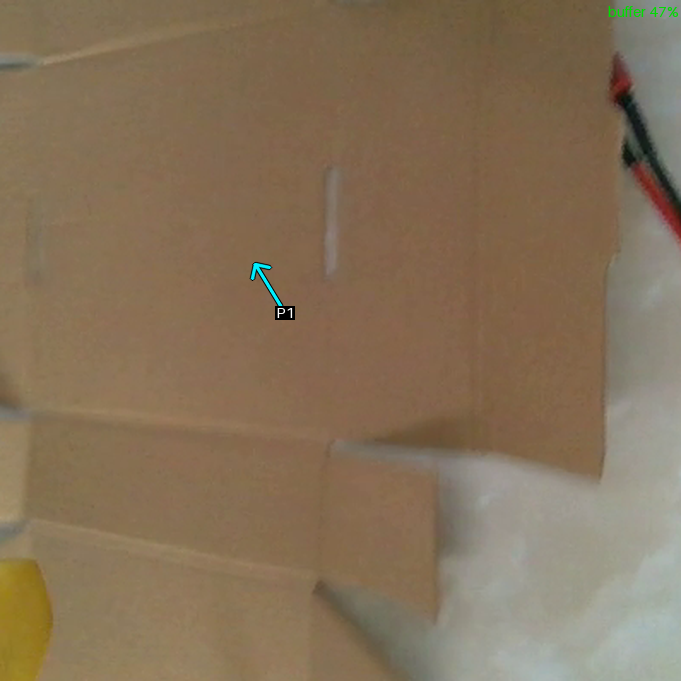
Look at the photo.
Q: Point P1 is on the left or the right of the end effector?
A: left
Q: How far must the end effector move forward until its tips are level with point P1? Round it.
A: around 17 centimetres
